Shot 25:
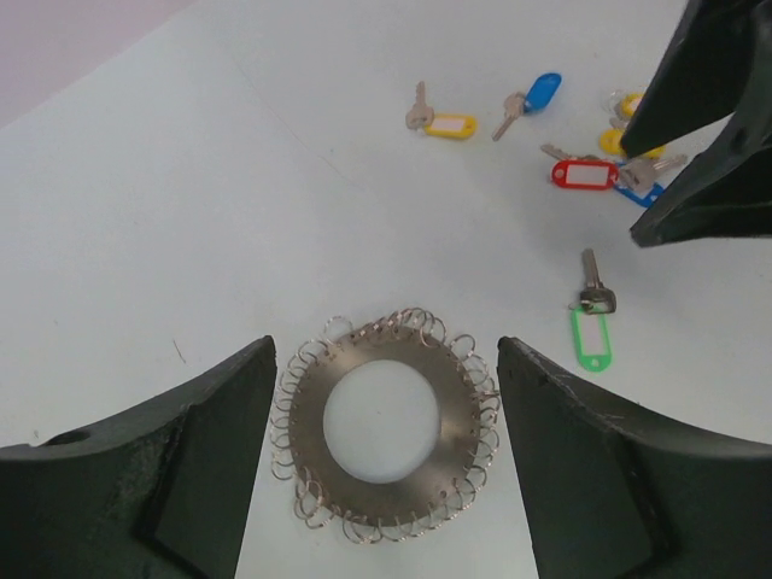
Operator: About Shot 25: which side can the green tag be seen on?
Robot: Right
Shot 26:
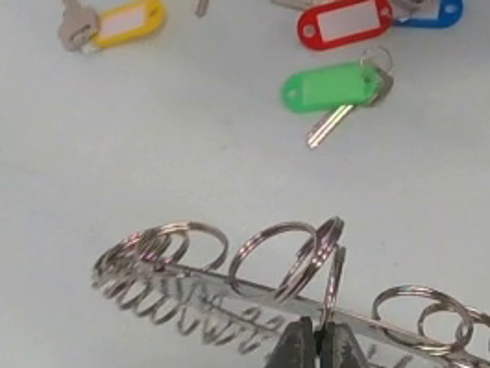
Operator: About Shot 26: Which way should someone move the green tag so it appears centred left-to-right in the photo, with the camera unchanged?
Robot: Left
